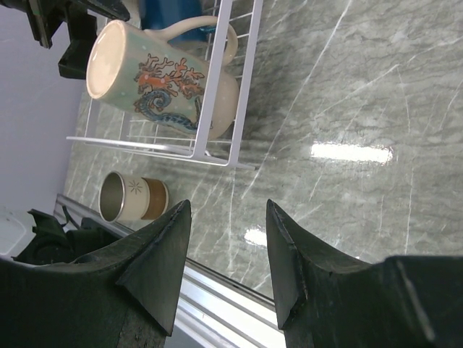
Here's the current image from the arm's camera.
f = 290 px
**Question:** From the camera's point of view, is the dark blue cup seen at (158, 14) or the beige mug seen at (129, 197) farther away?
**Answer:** beige mug

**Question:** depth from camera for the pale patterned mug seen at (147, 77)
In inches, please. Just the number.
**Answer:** 9.8

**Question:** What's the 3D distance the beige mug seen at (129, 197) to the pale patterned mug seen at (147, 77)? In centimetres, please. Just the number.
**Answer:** 21.2

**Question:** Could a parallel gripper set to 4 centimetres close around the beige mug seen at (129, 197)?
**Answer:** No.

